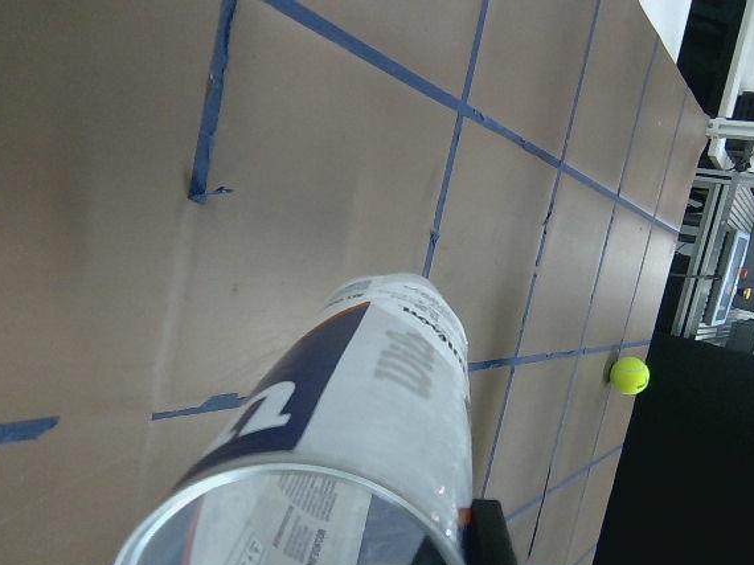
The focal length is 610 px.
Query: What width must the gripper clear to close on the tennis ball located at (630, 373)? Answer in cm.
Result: About 6.5 cm, judging by the image.
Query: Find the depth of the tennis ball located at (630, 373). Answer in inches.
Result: Maybe 43.2 in.
